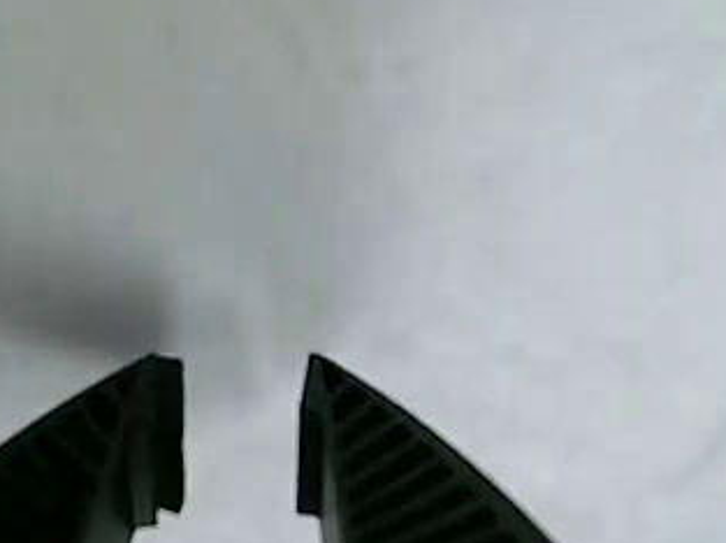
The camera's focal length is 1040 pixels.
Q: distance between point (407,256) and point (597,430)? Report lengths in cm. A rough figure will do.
About 4 cm apart.
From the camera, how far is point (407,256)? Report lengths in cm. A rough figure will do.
Its depth is about 14 cm.
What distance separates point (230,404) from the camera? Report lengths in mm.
Depth: 149 mm.
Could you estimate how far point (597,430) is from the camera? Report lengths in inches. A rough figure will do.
The camera is 6 in from point (597,430).
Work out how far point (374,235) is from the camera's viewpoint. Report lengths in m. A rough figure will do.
It's about 0.14 m away.
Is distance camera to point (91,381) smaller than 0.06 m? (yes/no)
No
